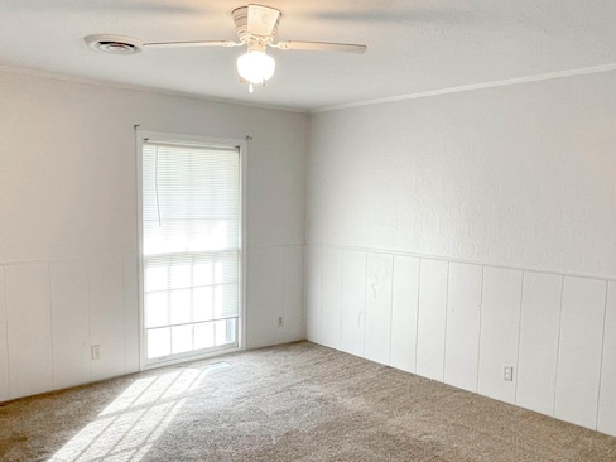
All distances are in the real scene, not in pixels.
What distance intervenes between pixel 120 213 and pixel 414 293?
2.66 metres

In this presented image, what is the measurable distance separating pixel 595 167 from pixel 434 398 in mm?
2078

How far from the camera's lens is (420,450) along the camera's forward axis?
3415 millimetres

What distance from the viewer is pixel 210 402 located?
4.13 metres

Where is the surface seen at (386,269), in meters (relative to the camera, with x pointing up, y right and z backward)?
(-0.37, 0.74, -5.15)

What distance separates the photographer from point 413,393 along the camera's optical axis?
175 inches

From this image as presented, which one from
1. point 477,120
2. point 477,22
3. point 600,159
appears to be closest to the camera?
point 477,22

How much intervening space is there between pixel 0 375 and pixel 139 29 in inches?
109

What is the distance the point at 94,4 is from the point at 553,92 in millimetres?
3079

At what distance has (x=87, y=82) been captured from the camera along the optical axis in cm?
435

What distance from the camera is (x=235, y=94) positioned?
4.88m

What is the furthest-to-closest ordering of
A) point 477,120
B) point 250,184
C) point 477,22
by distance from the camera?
1. point 250,184
2. point 477,120
3. point 477,22

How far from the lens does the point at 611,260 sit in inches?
145

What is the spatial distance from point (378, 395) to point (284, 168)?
253 cm

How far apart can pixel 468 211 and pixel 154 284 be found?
2788mm

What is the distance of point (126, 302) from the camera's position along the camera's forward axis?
4.66 meters

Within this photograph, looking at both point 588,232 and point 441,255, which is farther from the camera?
point 441,255

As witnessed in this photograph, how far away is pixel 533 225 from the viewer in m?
4.11

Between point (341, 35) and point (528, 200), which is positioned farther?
point (528, 200)

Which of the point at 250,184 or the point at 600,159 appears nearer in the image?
the point at 600,159

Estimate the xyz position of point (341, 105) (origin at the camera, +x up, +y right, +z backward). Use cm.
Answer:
(124, 33, -548)

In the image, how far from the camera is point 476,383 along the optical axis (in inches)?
176

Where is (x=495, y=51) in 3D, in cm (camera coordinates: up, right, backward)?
(109, 114, -340)
